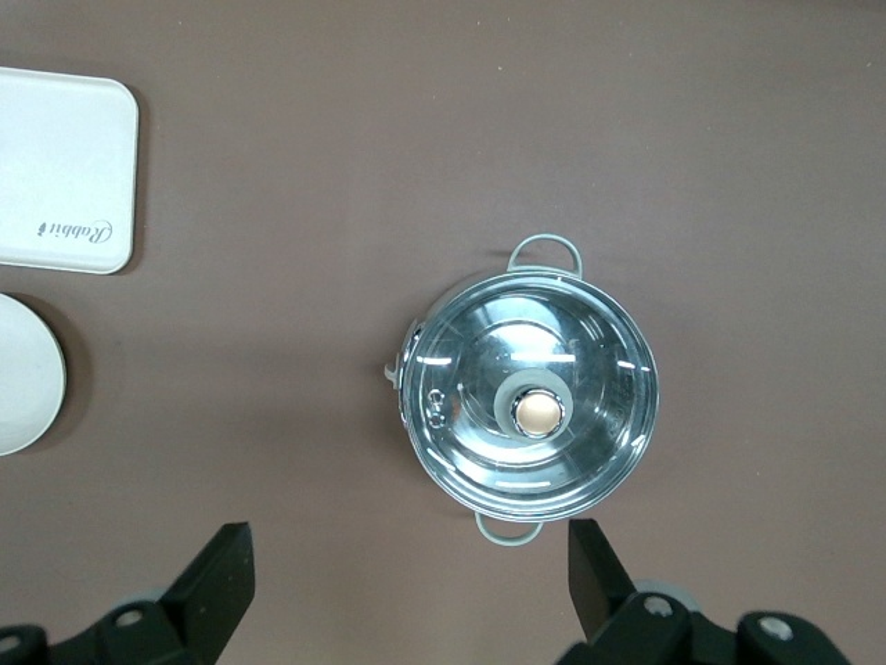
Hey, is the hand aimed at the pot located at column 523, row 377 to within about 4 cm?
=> No
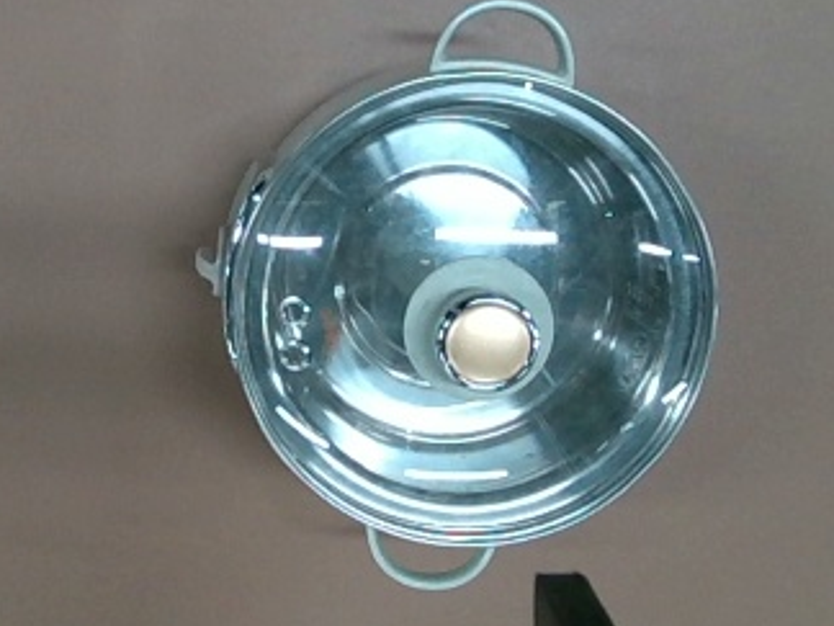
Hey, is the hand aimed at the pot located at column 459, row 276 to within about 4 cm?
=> No
